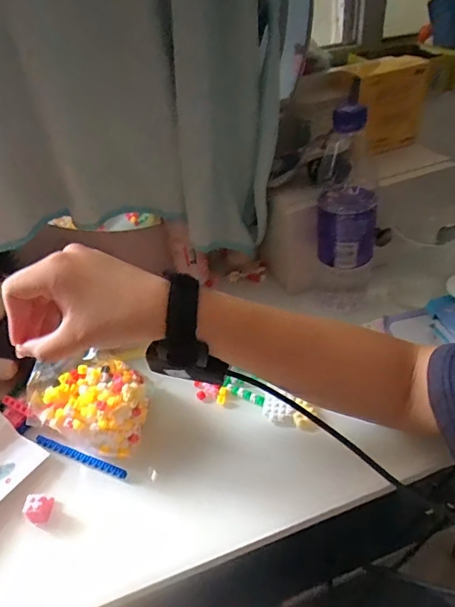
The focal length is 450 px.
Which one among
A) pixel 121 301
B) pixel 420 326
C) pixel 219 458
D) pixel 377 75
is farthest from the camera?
pixel 377 75

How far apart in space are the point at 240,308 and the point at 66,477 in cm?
22.6

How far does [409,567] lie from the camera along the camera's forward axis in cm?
43.2

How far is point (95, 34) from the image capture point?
1.308 feet

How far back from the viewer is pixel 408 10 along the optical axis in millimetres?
739

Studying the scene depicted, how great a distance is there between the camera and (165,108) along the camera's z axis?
0.460m

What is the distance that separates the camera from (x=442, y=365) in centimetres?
34.0

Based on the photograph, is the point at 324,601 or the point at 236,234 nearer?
the point at 324,601

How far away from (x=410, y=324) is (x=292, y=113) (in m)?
0.298

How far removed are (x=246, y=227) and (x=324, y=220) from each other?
0.118 m

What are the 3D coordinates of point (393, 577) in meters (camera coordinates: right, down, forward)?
(0.162, 0.267, 0.435)

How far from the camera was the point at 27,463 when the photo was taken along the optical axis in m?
0.403

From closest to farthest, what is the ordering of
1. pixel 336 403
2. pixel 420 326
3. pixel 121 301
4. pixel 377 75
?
pixel 121 301, pixel 336 403, pixel 420 326, pixel 377 75

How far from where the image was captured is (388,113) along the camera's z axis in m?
0.569

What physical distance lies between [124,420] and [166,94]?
1.054ft

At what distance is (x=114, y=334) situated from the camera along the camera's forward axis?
30.9 centimetres

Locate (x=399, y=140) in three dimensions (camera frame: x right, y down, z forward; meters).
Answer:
(0.230, -0.218, 0.598)

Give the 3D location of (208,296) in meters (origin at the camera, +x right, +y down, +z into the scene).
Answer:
(-0.014, -0.005, 0.323)

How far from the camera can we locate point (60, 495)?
1.268 ft

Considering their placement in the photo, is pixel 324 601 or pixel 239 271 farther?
pixel 239 271

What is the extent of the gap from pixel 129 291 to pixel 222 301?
69mm

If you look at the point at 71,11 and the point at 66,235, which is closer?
the point at 71,11

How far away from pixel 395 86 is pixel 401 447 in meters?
0.429
